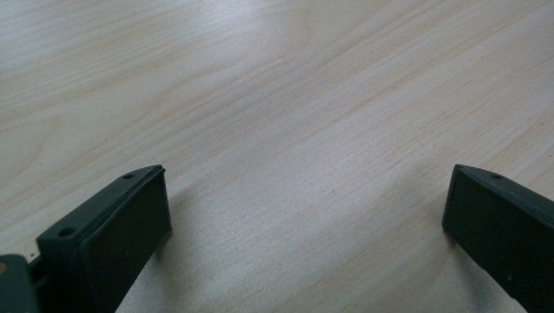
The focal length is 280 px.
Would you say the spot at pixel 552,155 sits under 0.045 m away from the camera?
no
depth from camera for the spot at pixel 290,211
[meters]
0.104 m
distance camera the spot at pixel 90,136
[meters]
0.118 m
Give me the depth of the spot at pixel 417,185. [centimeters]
10.7 cm
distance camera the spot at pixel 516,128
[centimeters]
11.8 cm
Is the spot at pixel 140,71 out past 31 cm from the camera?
no
